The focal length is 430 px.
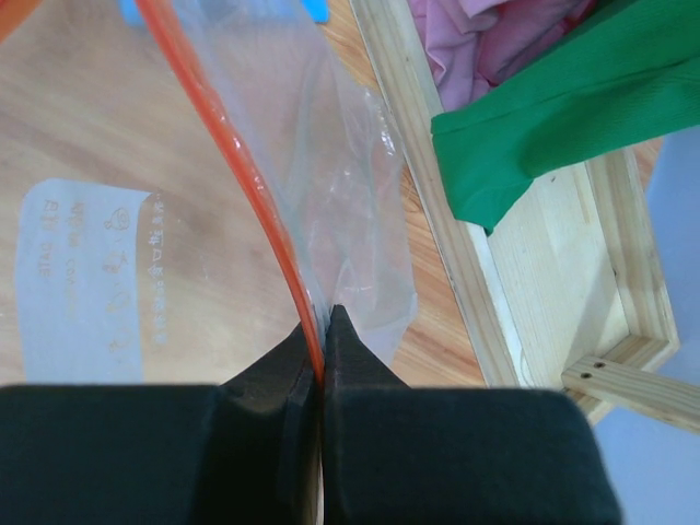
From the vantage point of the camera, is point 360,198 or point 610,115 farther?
point 360,198

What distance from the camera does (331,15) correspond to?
35.4 centimetres

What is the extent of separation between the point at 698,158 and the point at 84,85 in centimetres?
70.9

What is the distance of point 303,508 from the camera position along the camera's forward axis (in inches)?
2.94

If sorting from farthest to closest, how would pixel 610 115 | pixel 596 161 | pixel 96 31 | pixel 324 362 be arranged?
pixel 596 161 > pixel 96 31 > pixel 610 115 > pixel 324 362

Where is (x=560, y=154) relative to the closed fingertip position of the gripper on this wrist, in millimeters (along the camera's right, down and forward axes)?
(123, -77, 81)

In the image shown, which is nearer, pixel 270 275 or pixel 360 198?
pixel 360 198

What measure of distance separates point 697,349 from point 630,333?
0.067 metres

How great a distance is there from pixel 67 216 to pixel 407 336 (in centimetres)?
28.9

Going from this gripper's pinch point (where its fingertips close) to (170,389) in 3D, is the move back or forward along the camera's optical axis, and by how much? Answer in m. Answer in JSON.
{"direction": "back", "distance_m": 0.115}

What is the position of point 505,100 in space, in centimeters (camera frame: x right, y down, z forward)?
(8.7, -8.7, 23.1)

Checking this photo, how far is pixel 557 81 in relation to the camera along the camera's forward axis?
0.204 metres

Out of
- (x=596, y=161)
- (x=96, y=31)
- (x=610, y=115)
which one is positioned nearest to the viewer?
(x=610, y=115)

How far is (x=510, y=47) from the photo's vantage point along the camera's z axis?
0.337m

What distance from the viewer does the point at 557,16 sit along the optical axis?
30.0 centimetres

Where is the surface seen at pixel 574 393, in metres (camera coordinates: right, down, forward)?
(0.254, 0.149, 0.470)

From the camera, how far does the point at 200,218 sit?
0.319m

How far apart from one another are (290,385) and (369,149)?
0.268m

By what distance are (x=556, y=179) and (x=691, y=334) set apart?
0.785 ft

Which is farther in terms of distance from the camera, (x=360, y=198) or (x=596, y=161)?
(x=596, y=161)

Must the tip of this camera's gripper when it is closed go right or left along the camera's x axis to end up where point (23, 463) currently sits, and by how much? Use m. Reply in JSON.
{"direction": "left", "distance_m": 0.016}

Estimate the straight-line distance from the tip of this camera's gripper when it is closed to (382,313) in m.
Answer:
0.175

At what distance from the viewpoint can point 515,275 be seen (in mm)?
445

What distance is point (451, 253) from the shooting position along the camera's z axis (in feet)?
1.290

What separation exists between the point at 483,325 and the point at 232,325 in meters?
0.228

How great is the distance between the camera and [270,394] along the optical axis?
7.4cm

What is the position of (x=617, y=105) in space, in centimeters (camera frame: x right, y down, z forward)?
(11.9, -6.8, 18.6)
